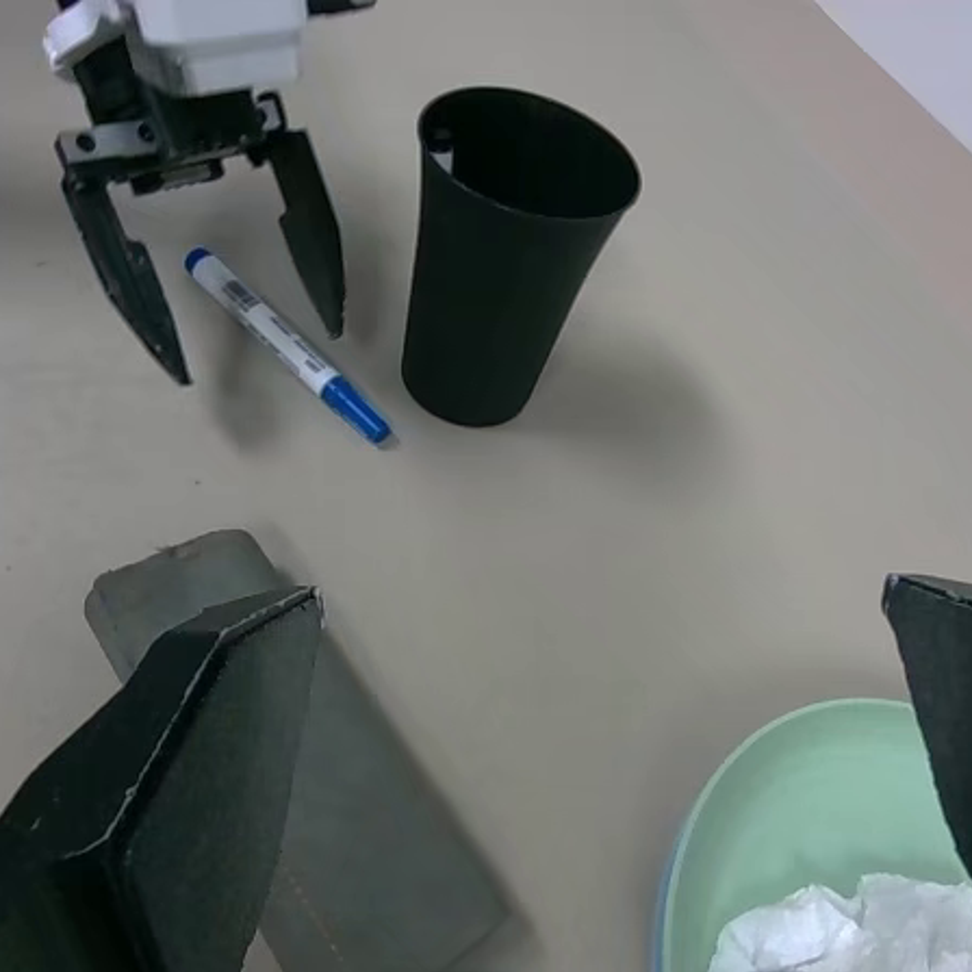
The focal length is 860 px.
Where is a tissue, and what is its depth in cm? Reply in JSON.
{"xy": [864, 944], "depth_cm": 25.5}
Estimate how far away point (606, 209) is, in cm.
31.7
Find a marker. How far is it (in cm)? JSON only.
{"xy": [287, 343], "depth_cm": 34.8}
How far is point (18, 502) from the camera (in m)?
0.290
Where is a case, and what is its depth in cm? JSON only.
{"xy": [343, 823], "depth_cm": 23.7}
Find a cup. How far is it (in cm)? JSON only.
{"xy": [506, 248], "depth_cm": 29.2}
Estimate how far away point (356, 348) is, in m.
0.370
